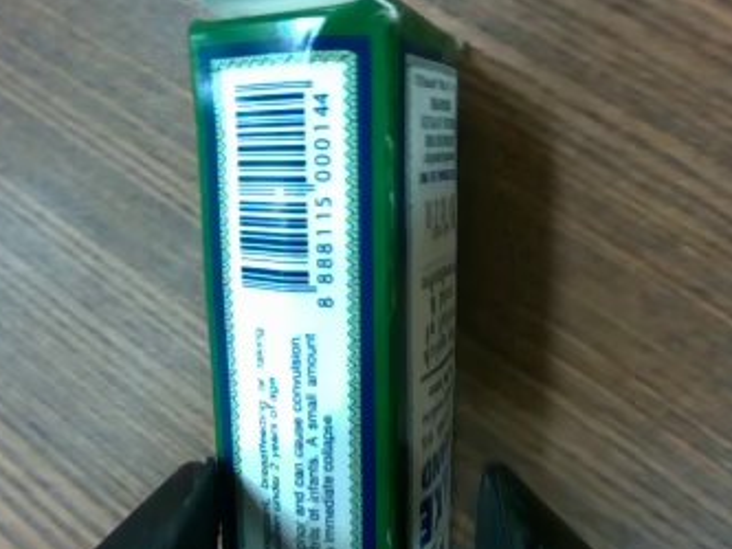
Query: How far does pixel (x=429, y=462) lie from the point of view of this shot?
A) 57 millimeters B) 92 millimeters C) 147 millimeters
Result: B) 92 millimeters
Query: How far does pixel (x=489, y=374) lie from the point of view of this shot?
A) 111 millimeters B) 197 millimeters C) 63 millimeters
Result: A) 111 millimeters
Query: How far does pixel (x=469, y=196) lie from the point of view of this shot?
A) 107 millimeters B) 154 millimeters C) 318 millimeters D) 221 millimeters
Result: A) 107 millimeters
